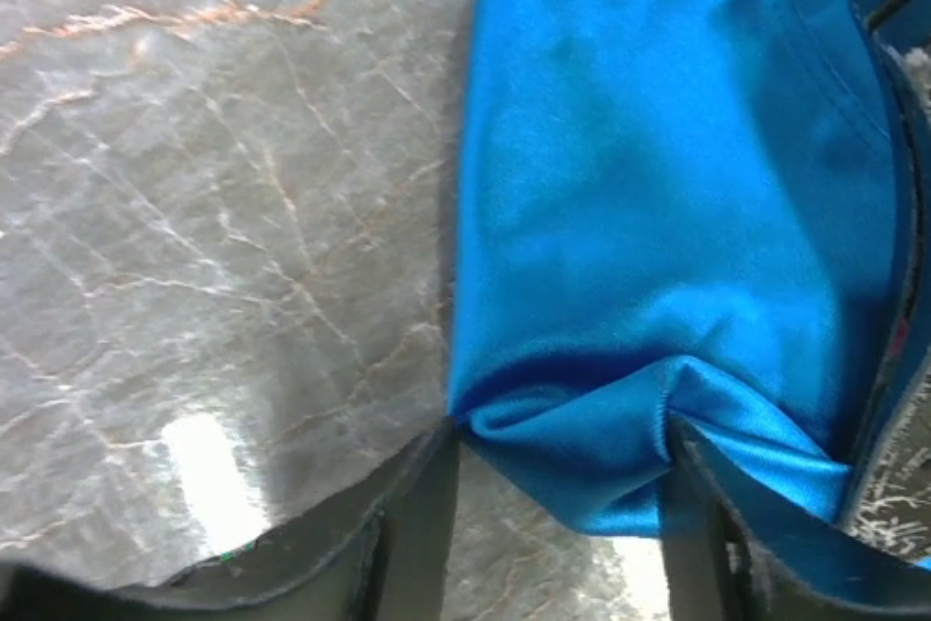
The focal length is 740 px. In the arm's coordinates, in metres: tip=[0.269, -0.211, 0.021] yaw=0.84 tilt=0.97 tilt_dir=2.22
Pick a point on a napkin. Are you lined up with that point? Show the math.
Napkin: at (591, 266)
Going straight down, the gripper lands at: (555, 435)
Error right in the image ≈ 0.009 m
Error up in the image ≈ 0.035 m
Image right, in the arm's axes = (cos(yaw), sin(yaw)) = (cos(0.84), sin(0.84)) = (0.667, 0.745)
Image up, in the arm's axes = (-sin(yaw), cos(yaw)) = (-0.745, 0.667)
Move = error right * image right + error up * image up = 0.009 * (0.667, 0.745) + 0.035 * (-0.745, 0.667) = (-0.020, 0.030) m
Target = tip + move = (0.269, -0.211) + (-0.020, 0.030) = (0.249, -0.181) m
Length of the move = sqrt((-0.020)^2 + 0.030^2) = 0.036 m
Lined up (within 0.02 m)? 0.036 >= 0.02, so no
